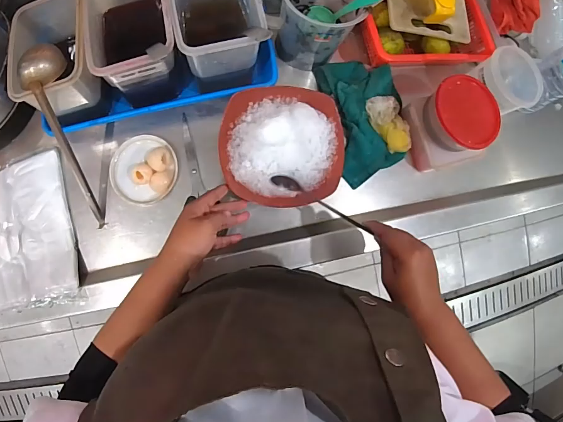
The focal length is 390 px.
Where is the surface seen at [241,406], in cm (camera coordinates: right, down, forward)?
(-2.3, 11.1, 20.1)

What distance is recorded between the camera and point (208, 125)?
57.2cm

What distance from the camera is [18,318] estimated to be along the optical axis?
1.581 ft

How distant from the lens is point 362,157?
57.6 centimetres

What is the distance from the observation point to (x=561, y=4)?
50.0 centimetres

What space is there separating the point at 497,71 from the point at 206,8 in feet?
1.510

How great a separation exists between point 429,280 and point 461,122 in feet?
0.756

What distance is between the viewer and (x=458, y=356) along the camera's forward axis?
375mm

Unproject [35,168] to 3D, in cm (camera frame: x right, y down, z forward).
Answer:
(-38.6, -7.6, 52.2)

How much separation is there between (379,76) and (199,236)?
39.1 centimetres

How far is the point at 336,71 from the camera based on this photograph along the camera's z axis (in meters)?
0.577

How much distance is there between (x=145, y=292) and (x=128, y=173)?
0.225 metres

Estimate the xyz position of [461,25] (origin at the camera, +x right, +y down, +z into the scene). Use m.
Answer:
(0.296, -0.314, 0.542)

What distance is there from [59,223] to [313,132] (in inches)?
15.90

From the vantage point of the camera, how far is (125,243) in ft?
1.814

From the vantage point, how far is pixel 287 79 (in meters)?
0.630

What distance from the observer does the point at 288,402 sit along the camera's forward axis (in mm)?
204
